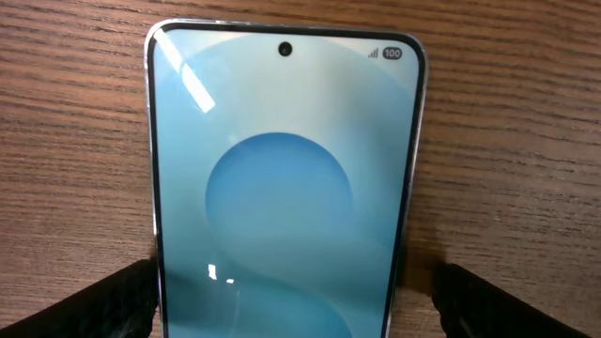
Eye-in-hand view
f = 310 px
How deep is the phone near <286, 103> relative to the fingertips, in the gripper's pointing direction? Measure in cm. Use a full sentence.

The gripper's remaining advance to be level with the phone near <286, 103> is 0.9 cm.

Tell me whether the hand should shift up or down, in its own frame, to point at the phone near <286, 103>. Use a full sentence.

For pointing at the phone near <286, 103>, the required vertical shift in the gripper's own frame is up.

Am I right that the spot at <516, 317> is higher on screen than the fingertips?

No.

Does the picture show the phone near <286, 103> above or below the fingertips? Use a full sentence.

The phone near <286, 103> appears above the fingertips in the picture.

